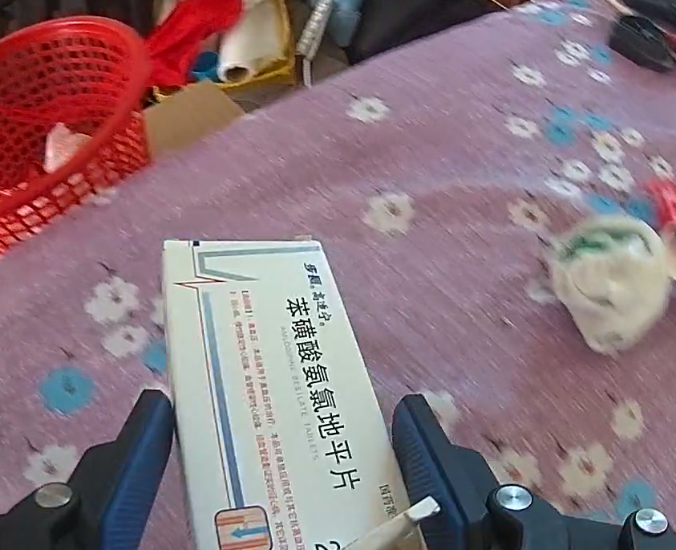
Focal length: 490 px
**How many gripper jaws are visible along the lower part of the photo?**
There are two gripper jaws visible.

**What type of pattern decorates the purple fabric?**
Floral

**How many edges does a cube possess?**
A cube possesses twelve edges.

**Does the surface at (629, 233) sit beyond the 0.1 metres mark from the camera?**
Yes.

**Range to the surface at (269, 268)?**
0.144 metres from the camera.

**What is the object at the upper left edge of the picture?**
A red plastic basket

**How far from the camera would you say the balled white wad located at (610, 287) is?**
Its depth is about 0.184 metres.

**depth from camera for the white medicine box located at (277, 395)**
The camera is 0.119 metres from the white medicine box located at (277, 395).

